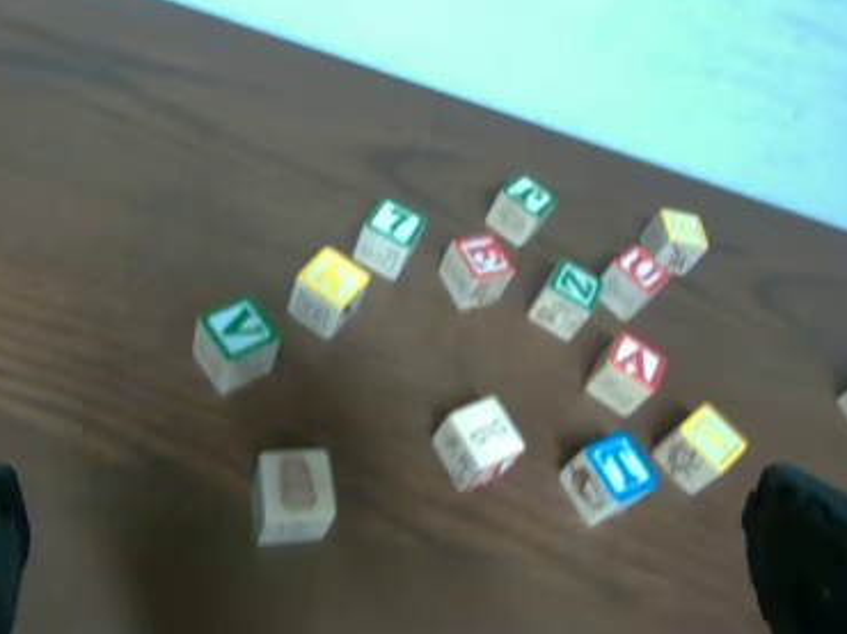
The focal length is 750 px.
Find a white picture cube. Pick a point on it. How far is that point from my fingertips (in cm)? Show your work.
Where the fingertips would meet: pixel (373, 509), depth: about 9.5 cm
White picture cube: pixel (291, 477), depth: about 31.8 cm
Forward = object depth - fingertip depth = 31.8 - 9.5 = 22.3 cm
Right of the fingertips: about -3.7 cm
Down from the fingertips: about 6.5 cm
Straight-line distance = sqrt(forward^2 + right^2 + down^2) = sqrt(22.3^2 + (-3.7)^2 + 6.5^2) = 23.5 cm
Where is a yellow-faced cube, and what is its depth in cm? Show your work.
Location: (333, 280)
Edges: (305, 326), (350, 259)
Span in the image = sqrt((350 - 305)^2 + (326 - 259)^2) = 81 px
Actual span: about 4.3 cm
Distance from the camera = focal length * actual span / span in the image = 750 * 4.3 / 81 = 39.8 cm
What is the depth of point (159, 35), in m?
0.538
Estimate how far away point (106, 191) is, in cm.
43.1
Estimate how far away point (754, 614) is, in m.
0.367
